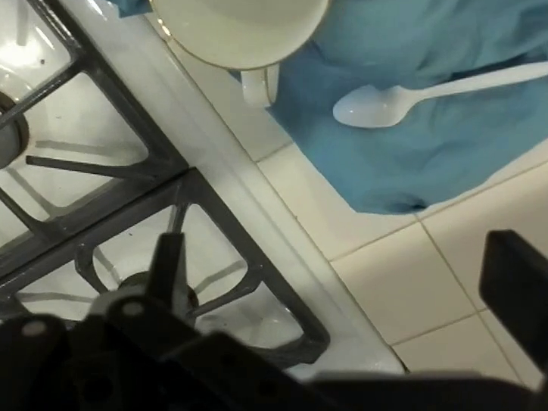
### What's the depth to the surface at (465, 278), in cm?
48.7 cm.

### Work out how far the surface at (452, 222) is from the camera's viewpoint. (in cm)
45.5 cm.

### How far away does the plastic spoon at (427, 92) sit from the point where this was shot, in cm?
36.7 cm.

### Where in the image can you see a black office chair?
There isn't a black office chair in this view.

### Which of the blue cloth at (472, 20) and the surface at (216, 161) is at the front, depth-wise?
The blue cloth at (472, 20).

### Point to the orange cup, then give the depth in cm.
I can't find the orange cup in this picture.

